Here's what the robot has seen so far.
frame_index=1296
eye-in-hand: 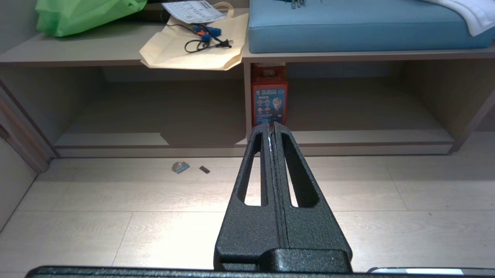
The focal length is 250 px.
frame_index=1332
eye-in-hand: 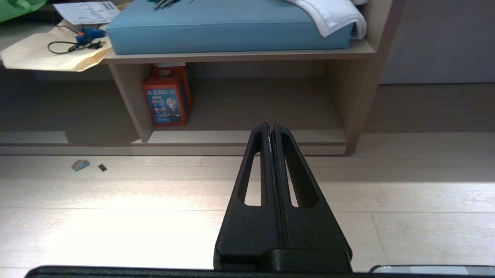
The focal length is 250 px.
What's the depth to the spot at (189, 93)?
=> Looks like 112.3 centimetres.
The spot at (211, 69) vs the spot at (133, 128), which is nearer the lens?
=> Pretty sure it's the spot at (133, 128).
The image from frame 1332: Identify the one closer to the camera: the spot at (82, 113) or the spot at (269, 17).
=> The spot at (269, 17) is the nearer one.
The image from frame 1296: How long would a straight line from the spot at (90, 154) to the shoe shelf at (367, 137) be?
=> About 112.5 centimetres apart.
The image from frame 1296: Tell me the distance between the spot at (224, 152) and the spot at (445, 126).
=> Best guess: 90.0 centimetres.
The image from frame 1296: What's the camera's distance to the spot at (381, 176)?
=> Estimated at 93.4 centimetres.
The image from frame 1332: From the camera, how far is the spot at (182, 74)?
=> 102.9 centimetres.
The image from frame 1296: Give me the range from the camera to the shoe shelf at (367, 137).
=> About 99.0 centimetres.
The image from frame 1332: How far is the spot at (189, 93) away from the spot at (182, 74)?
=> 11.1 centimetres or so.
